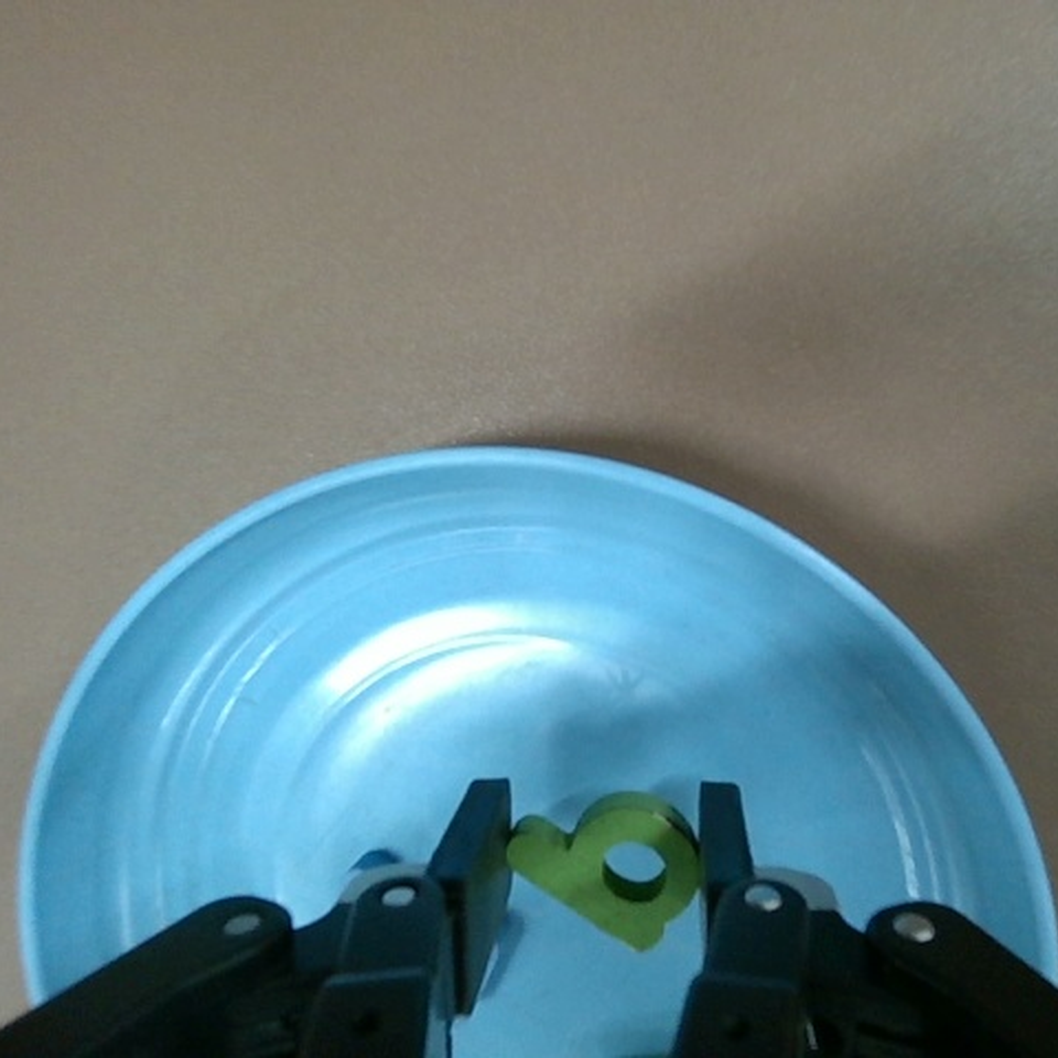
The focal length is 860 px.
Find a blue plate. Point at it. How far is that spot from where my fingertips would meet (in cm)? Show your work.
Where the fingertips would meet: pixel (601, 861), depth ~ 16.4 cm
Blue plate: pixel (576, 627), depth ~ 17.1 cm
Forward = object depth - fingertip depth = 17.1 - 16.4 = 0.7 cm
Right of the fingertips ~ -0.5 cm
Down from the fingertips ~ -4.5 cm
Straight-line distance = sqrt(forward**2 + right**2 + down**2) = sqrt(0.7**2 + (-0.5)**2 + (-4.5)**2) = 4.6 cm
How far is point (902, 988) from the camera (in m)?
0.102
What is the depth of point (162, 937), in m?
0.106
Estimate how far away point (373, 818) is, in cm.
18.3
